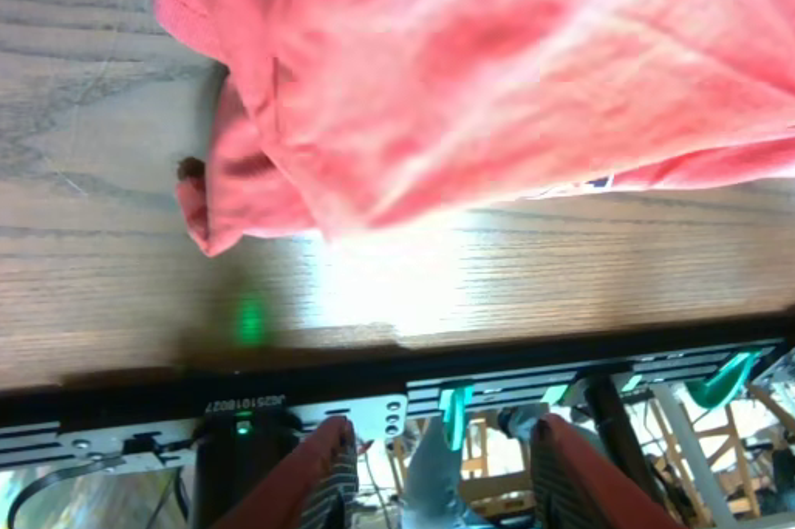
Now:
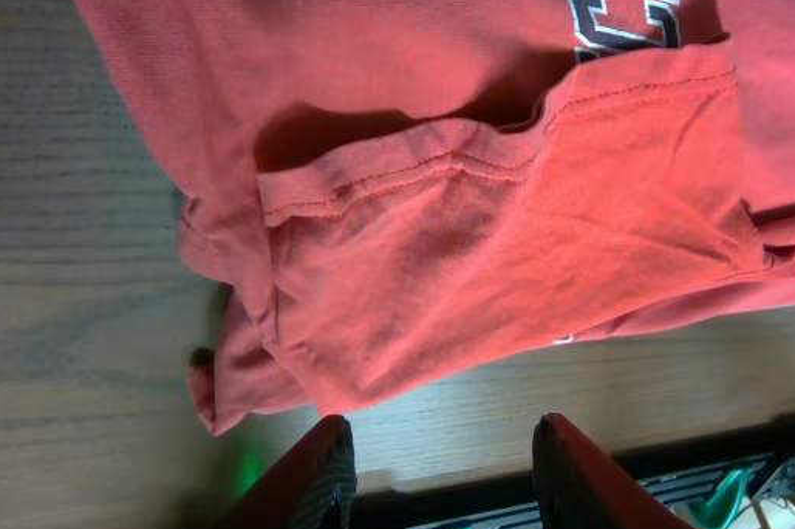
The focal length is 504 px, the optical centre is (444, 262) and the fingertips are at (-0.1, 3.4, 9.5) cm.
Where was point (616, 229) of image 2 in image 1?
[689, 44]
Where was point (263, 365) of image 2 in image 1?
[262, 176]
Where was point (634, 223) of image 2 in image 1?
[712, 38]
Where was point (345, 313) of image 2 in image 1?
[359, 115]
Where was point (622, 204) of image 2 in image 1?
[704, 9]
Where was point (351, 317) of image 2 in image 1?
[366, 122]
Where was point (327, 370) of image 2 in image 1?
[334, 184]
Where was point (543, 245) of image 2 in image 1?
[598, 56]
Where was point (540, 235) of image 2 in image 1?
[597, 42]
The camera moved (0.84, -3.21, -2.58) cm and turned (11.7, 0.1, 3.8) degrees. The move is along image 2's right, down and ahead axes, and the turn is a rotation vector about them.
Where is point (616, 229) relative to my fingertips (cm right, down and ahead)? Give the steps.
Same point in image 1: (689, 44)
Lens distortion: small
With the camera's turn undone = (689, 44) rotated by (-11.7, -0.1, -3.8) degrees = (661, 143)
Parallax in y = 143 - 229 = -86 px
Pixels from centre = 143 - 262 = -119 px
Depth = (focal length × move down - pixels from centre × move ahead) / parallax = (504 × (-3.21) - (-119) × (-2.58)) / (-86) = (-1617.84 - 307.02) / (-86) = -1924.86 / (-86) = 22.4 cm
Right of the camera = (x - centre x) × depth / focal length = (616 - 444) × 22.4 / 504 = 7.6 cm
Down from the camera = (y - centre y) × depth / focal length = (229 - 262) × 22.4 / 504 = -1.5 cm
Offset = (right, down, depth) - fingertips = (7.6, -1.5, 22.4) - (-0.1, 3.4, 9.5) = (7.7, -4.9, 12.9) cm
If I closed now, would that point be between the fingertips? no
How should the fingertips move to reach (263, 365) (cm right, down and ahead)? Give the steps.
Same point in image 1: (262, 176)
Lens distortion: small
With the camera's turn undone = (262, 176) rotated by (-11.7, -0.1, -3.8) degrees = (261, 292)
Parallax in y = 292 - 365 = -73 px
Pixels from centre = 292 - 262 = 30 px
Depth = (focal length × move down - pixels from centre × move ahead) / parallax = (504 × (-3.21) - 30 × (-2.58)) / (-73) = (-1617.84 - (-77.4)) / (-73) = -1540.44 / (-73) = 21.1 cm
Right of the camera = (x - centre x) × depth / focal length = (263 - 444) × 21.1 / 504 = -7.6 cm
Down from the camera = (y - centre y) × depth / focal length = (365 - 262) × 21.1 / 504 = 4.3 cm
Offset = (right, down, depth) - fingertips = (-7.6, 4.3, 21.1) - (-0.1, 3.4, 9.5) = (-7.5, 0.9, 11.6) cm
If I closed now, would that point be between the fingertips? no
